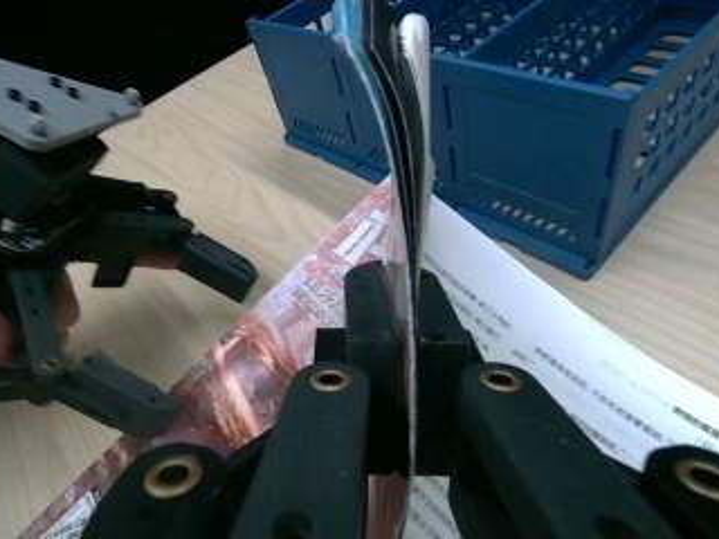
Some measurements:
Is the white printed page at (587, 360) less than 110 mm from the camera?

no

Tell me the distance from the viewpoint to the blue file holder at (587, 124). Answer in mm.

Roughly 196 mm.

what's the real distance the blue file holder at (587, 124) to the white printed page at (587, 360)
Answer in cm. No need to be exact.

Around 10 cm.

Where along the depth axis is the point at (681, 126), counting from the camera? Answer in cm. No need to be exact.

About 23 cm.

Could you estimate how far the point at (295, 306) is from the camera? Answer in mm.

Looks like 215 mm.

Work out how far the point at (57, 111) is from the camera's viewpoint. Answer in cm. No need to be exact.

That's 18 cm.

